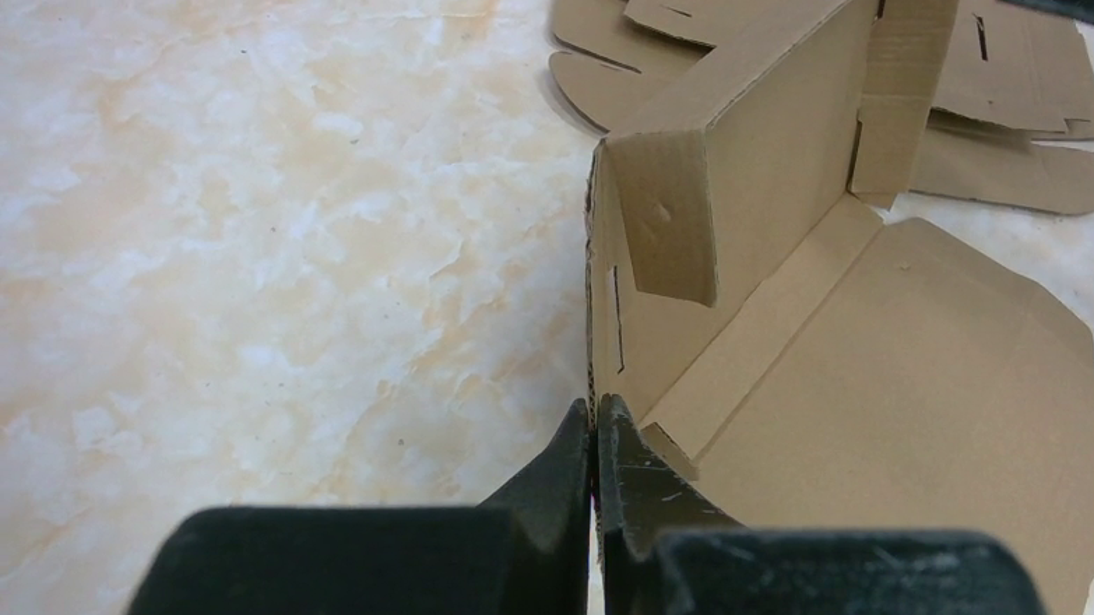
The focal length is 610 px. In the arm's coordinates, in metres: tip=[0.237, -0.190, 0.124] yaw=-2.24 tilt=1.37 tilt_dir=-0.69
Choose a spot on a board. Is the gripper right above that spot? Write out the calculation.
Board: at (595, 417)
Where the gripper would land: (572, 508)
Error right in the picture: about -0.003 m
Error up in the picture: about -0.009 m, ignoring height (the point only appears above the landing spot because of the viewpoint)
Picture right, in the arm's axes = (cos(yaw), sin(yaw)) = (cos(-2.24), sin(-2.24)) = (-0.620, -0.784)
Picture up, in the arm's axes = (-sin(yaw), cos(yaw)) = (0.784, -0.620)
Move = error right * picture right + error up * picture up = -0.003 * (-0.620, -0.784) + (-0.009) * (0.784, -0.620) = (-0.005, 0.008) m
Target = tip + move = (0.237, -0.190) + (-0.005, 0.008) = (0.232, -0.182) m
Length of the move = sqrt((-0.005)^2 + 0.008^2) = 0.009 m
Lined up (within 0.02 m)? 0.009 < 0.02, so yes
